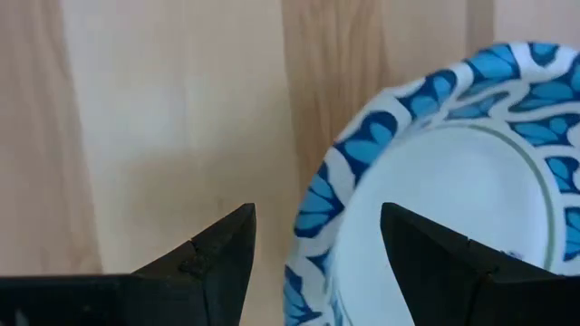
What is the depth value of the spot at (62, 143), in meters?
0.125 m.
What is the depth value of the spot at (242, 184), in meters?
0.142 m.
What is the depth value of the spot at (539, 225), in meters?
0.160 m.
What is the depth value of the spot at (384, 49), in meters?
0.148 m.
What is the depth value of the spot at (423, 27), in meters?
0.151 m.
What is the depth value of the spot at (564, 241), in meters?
0.156 m.
